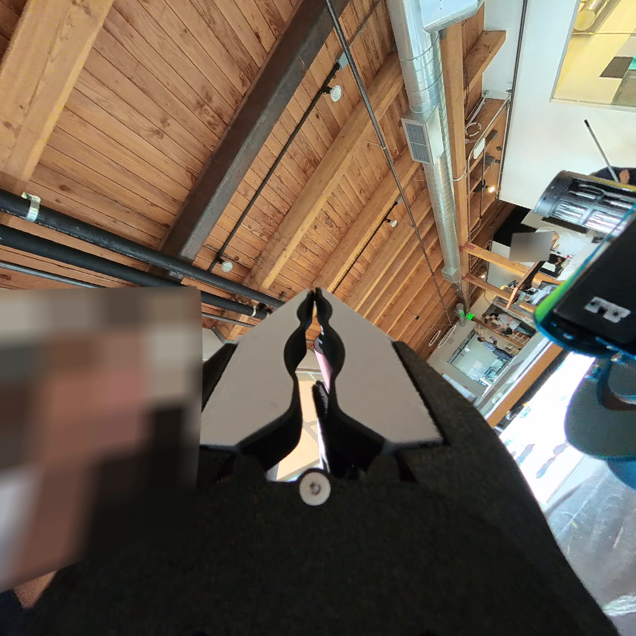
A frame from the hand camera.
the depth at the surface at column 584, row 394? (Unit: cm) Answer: about 10.2 cm
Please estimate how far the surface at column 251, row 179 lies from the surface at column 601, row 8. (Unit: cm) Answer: about 441.0 cm
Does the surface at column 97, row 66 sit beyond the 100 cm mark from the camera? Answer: yep
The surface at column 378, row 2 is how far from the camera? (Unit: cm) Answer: about 256.8 cm
